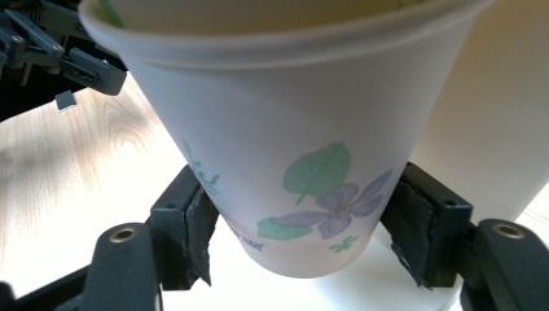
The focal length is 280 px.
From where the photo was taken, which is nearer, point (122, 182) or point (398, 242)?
point (398, 242)

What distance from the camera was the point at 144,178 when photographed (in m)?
0.242

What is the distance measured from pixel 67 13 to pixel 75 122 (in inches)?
4.92

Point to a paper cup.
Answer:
[285, 141]

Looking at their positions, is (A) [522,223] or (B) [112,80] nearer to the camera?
(A) [522,223]

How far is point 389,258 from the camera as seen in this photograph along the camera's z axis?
0.150m

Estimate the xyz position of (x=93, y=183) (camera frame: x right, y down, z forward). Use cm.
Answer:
(-15.8, 2.4, 24.6)

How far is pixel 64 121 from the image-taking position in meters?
0.330

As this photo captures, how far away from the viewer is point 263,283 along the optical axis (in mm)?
153

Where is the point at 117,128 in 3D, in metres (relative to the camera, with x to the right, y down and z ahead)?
(-0.169, -0.030, 0.303)

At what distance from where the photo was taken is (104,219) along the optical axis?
8.46 inches

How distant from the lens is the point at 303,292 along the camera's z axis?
0.481 feet

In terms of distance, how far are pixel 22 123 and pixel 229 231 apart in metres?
0.325

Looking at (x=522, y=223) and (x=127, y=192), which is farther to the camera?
(x=127, y=192)

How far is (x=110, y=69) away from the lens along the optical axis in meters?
0.222

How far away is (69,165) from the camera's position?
26.9 cm

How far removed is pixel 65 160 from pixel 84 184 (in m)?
0.054

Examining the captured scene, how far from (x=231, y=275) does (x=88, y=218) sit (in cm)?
13.5
